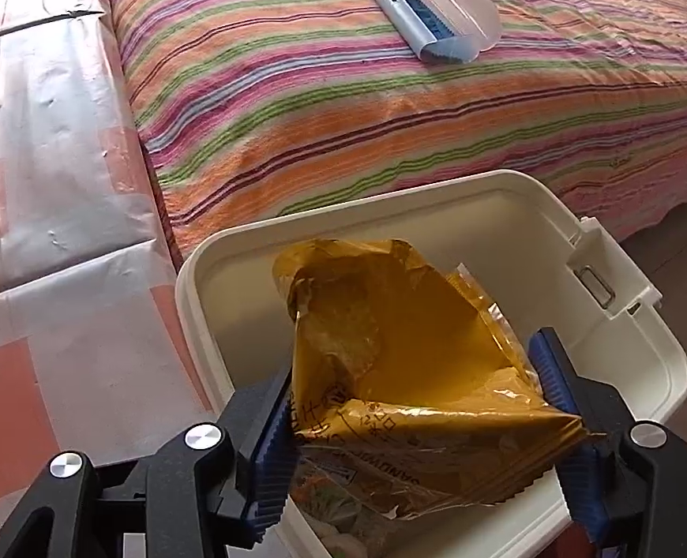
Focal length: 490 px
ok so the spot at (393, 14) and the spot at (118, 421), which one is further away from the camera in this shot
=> spot at (393, 14)
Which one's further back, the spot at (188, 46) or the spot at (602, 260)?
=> spot at (188, 46)
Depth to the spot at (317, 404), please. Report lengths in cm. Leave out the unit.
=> 9.0
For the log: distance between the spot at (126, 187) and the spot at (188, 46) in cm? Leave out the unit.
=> 15.4
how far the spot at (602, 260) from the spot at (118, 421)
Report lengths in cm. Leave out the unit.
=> 26.2
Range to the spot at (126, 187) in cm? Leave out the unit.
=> 21.6
